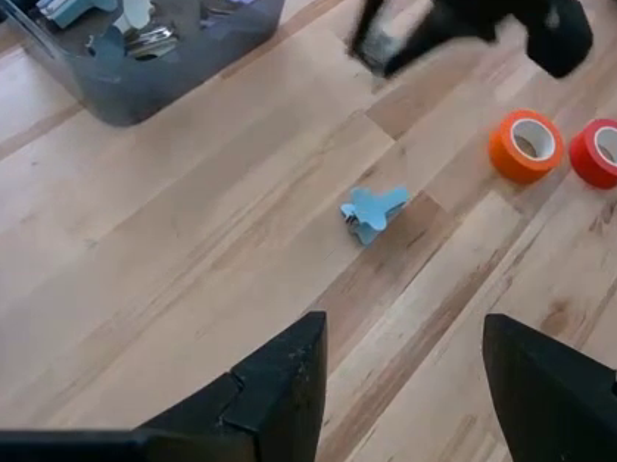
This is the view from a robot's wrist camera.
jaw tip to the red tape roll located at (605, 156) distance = 16.1 inches.
